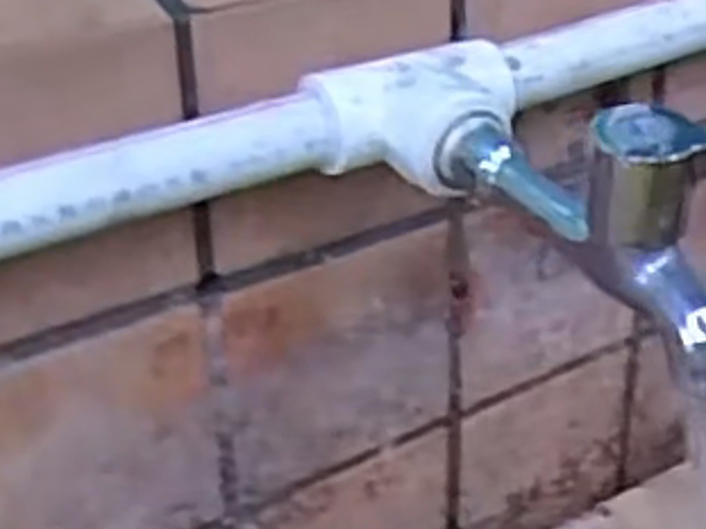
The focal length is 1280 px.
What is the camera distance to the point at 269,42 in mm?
433

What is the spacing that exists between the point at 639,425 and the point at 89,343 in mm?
310

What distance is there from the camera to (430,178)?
1.398ft

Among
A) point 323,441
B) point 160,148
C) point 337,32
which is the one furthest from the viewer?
point 323,441

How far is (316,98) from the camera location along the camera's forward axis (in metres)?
0.427

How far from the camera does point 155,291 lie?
1.499ft

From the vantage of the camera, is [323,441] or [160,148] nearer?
[160,148]

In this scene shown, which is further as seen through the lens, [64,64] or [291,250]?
[291,250]

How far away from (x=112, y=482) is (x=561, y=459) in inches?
9.21

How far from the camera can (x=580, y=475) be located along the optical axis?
63.3 cm

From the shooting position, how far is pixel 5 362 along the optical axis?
44.0 cm

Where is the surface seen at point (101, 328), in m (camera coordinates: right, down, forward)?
(-0.083, 0.021, 0.450)

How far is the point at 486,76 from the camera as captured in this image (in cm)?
45.2

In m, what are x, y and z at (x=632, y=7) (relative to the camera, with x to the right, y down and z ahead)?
(0.107, -0.099, 0.484)

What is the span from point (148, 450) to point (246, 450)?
0.137 ft

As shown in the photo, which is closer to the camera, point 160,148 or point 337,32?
point 160,148

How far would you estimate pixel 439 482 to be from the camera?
1.907ft

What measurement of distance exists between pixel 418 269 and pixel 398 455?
3.53 inches

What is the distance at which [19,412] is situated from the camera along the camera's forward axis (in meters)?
0.450

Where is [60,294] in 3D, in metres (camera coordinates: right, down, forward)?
(-0.092, 0.009, 0.429)

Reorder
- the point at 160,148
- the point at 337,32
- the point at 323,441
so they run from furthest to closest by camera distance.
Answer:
the point at 323,441 → the point at 337,32 → the point at 160,148

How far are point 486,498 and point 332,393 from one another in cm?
12.4

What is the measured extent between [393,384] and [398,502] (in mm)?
64
